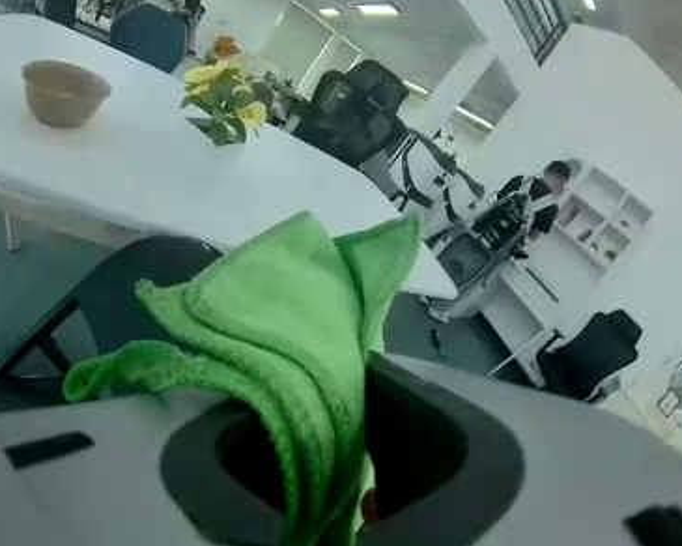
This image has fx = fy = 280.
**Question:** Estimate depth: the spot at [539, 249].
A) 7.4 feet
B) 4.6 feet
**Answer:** A

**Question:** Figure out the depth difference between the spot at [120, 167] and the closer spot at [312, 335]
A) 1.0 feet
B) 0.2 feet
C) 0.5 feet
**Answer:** C

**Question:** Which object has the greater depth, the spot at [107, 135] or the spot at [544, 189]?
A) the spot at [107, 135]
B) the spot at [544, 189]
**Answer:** B

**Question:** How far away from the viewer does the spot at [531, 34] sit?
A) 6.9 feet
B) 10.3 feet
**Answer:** A

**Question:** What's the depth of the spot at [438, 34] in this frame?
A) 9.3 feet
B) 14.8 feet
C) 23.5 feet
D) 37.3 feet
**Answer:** A

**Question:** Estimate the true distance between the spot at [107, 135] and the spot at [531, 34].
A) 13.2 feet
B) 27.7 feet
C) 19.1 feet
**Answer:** A

